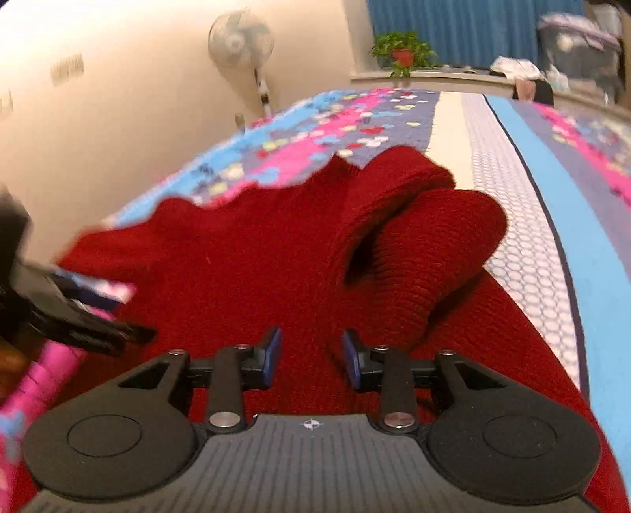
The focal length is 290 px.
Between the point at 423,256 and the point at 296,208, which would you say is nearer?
the point at 423,256

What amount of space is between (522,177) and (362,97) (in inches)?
34.51

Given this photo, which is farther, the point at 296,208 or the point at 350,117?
the point at 350,117

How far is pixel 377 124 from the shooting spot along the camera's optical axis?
705 millimetres

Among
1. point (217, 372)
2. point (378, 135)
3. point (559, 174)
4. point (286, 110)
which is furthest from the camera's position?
point (286, 110)

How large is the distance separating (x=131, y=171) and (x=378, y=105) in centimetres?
123.8

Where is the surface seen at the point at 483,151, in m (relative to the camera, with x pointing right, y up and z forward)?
(0.339, 0.223, 0.483)

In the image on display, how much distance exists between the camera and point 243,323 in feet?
0.771

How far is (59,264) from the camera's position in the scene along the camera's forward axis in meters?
0.414

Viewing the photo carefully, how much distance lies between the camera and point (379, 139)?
23.37 inches

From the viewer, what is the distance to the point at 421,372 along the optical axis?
0.085m

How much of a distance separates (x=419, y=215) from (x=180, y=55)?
6.052 feet

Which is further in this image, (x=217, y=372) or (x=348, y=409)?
(x=348, y=409)

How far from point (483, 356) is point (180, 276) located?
29.8cm

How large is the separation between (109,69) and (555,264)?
178.1 centimetres

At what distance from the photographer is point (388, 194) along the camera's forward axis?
229 mm

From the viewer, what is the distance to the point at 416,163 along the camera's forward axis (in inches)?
9.65

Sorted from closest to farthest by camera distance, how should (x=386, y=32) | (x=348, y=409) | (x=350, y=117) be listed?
(x=348, y=409), (x=350, y=117), (x=386, y=32)

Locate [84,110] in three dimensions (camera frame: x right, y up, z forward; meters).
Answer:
(-1.085, 0.735, 0.953)

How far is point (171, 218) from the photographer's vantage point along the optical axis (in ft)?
1.269

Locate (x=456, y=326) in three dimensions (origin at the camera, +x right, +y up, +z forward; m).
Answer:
(0.104, -0.045, 0.192)

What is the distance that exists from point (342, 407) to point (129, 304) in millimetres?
257

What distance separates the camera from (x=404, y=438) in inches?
1.99
